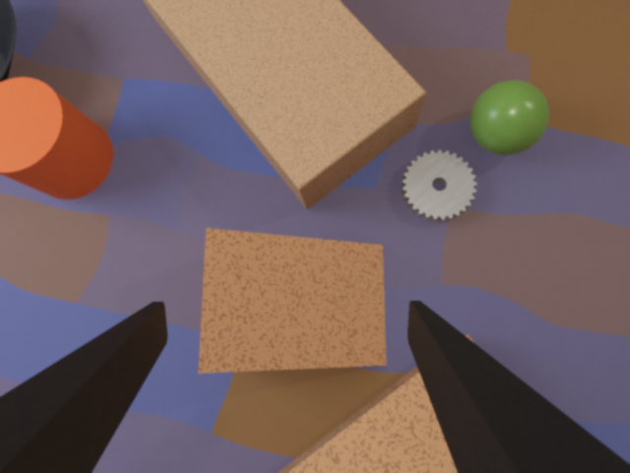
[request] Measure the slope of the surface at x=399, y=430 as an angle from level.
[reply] Around 0°
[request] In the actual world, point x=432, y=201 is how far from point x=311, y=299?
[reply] Around 8.8 centimeters
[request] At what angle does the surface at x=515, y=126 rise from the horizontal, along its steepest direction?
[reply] Around 39°
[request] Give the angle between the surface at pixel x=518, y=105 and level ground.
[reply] Around 9°
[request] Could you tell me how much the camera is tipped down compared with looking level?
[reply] Around 77°
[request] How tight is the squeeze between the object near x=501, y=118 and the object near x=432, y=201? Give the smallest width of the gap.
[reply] Around 1.1 centimeters
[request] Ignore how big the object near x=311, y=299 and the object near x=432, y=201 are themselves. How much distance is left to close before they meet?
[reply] Around 2.6 centimeters
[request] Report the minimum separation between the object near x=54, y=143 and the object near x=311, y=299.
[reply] Around 9.6 centimeters
